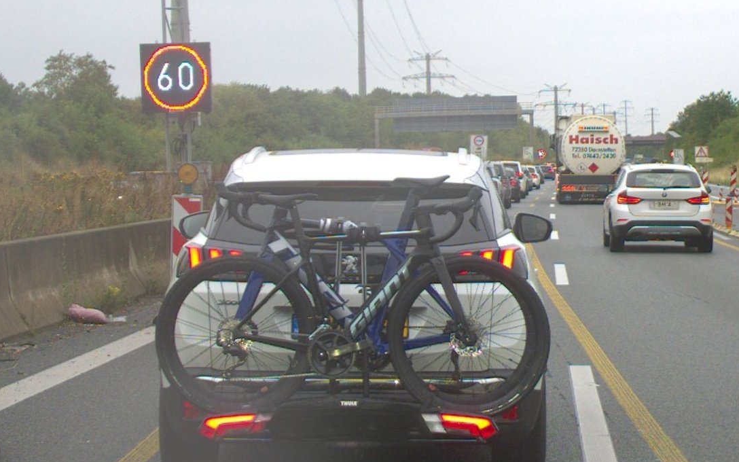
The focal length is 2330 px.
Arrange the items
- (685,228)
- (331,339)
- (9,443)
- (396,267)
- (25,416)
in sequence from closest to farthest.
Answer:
(331,339) → (396,267) → (9,443) → (25,416) → (685,228)

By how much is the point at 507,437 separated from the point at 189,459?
191 centimetres

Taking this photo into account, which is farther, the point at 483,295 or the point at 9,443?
the point at 9,443

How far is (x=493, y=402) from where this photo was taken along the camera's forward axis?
33.1ft

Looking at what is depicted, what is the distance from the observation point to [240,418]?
964 centimetres

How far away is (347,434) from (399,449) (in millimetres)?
222

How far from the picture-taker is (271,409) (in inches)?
379

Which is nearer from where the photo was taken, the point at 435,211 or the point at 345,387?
the point at 345,387

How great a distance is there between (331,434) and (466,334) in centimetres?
94

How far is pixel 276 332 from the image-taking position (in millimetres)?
10247

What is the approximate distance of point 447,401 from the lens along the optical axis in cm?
983

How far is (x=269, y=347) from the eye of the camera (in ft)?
32.0

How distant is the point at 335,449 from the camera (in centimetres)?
952

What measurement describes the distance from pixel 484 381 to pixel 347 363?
829mm

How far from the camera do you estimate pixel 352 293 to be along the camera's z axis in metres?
10.0

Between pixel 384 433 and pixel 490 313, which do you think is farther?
pixel 490 313

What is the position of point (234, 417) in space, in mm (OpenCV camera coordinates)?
(-554, 760, 9577)

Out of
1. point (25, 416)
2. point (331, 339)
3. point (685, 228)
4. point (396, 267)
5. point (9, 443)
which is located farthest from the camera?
point (685, 228)

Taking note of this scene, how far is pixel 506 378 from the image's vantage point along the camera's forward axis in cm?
1027

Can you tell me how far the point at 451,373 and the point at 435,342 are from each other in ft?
0.54

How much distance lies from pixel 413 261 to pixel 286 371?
84 centimetres

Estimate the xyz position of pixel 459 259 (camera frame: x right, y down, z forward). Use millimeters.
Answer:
(395, 126, 10216)

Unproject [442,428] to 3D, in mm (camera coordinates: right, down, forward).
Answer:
(298, 802, 9546)
